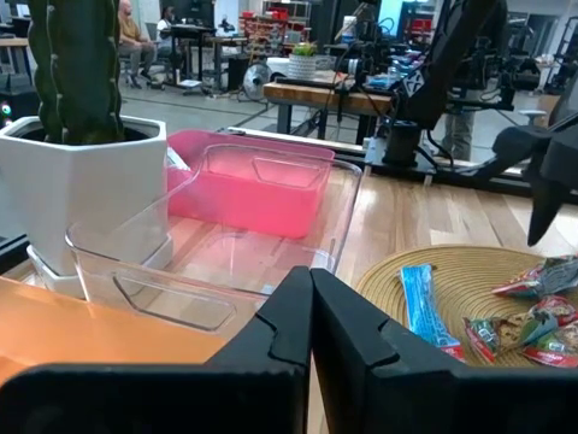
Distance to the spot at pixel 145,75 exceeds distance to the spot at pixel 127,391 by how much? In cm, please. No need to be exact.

Roughly 440 cm.

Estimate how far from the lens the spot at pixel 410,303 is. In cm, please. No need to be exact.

Roughly 35 cm.

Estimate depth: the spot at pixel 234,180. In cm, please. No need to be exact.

The spot at pixel 234,180 sits about 47 cm away.

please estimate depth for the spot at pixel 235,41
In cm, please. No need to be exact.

435 cm or so.

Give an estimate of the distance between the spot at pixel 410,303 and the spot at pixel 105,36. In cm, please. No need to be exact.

roughly 33 cm

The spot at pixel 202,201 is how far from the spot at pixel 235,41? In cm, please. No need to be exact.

Close to 435 cm.

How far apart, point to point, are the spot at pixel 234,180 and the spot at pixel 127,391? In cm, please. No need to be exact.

roughly 44 cm

